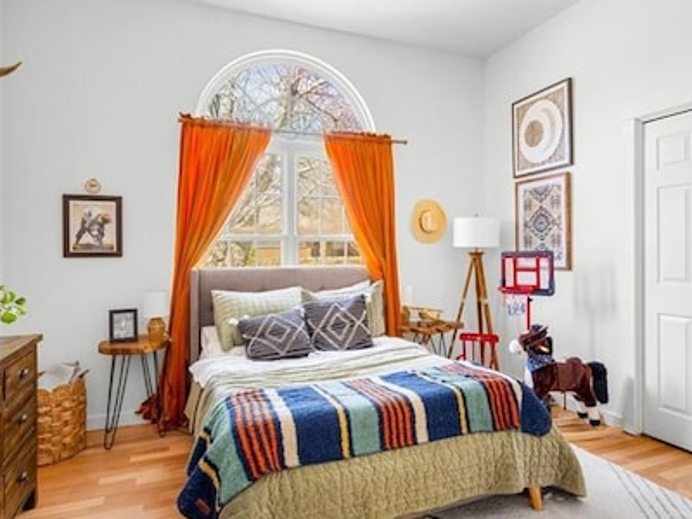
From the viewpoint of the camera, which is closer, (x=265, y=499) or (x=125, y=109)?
(x=265, y=499)

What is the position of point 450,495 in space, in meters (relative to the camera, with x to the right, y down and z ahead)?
(0.46, 1.04, 2.18)

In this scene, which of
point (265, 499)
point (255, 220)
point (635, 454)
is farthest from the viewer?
point (255, 220)

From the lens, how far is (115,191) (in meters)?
3.87

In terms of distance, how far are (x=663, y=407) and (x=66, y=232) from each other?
4237mm

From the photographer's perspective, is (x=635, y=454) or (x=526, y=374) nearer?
(x=635, y=454)

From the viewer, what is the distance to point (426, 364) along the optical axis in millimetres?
2885

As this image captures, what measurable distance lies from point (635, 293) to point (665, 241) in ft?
1.30

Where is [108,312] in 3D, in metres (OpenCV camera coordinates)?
(-1.69, 0.39, 3.83)

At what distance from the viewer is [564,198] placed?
3949 millimetres

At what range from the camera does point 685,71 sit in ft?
9.90

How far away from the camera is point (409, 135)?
469 centimetres

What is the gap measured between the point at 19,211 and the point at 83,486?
75.2 inches

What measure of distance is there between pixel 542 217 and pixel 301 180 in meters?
2.06

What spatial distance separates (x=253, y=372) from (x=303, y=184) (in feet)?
6.91

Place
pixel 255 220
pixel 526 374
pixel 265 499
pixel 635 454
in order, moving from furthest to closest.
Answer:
pixel 255 220 → pixel 526 374 → pixel 635 454 → pixel 265 499

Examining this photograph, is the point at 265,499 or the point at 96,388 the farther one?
the point at 96,388

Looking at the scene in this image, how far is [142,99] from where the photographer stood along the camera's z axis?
394cm

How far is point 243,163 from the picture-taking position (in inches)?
160

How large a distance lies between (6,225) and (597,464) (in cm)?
409

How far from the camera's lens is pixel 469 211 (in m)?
4.94

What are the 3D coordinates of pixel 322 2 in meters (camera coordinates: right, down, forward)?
(-0.16, -1.93, 3.98)

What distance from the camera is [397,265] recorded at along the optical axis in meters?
4.54
